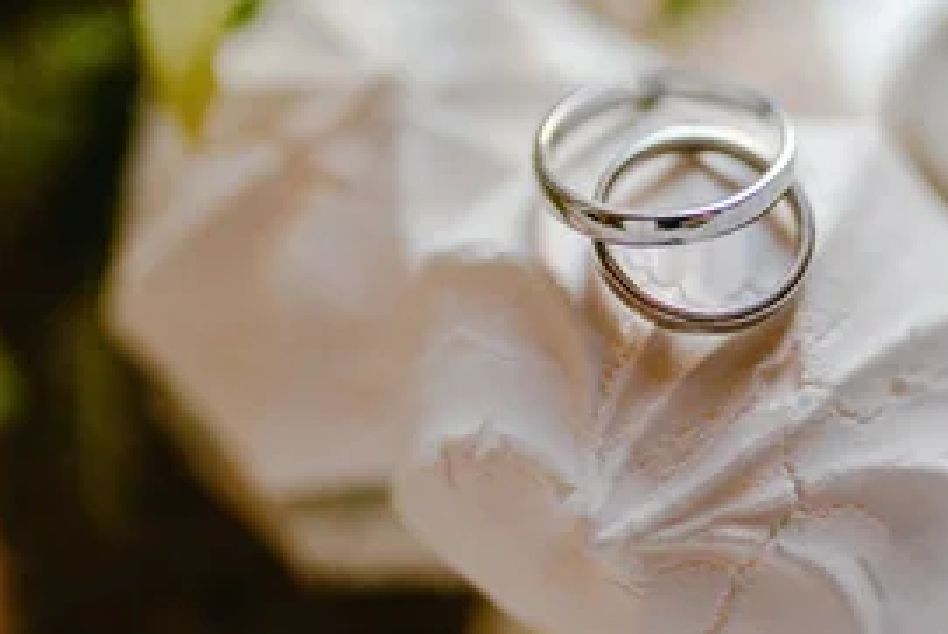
To grasp the pair of wedding rings, the gripper must open about 0.025 meters.
In camera coordinates, the wedding ring @ (x=669, y=218) has a depth of 0.180 meters.
The object referred to as the wedding ring @ (x=669, y=218) is roughly 0.020 meters long.
The camera is separated from the pair of wedding rings by 0.180 meters.
